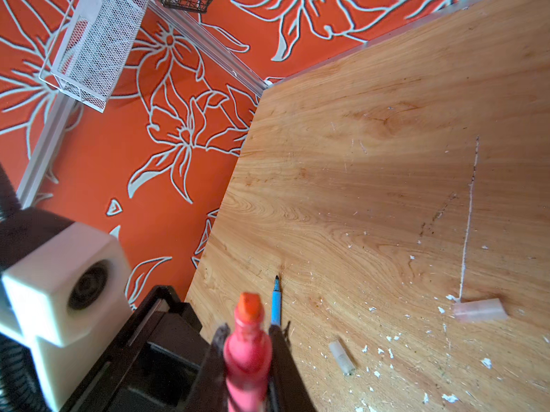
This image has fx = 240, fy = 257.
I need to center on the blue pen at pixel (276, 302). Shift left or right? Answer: Right.
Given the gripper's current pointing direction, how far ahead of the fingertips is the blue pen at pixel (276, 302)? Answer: ~8.8in.
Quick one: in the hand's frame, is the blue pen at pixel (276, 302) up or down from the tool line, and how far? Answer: Down 9.1in.
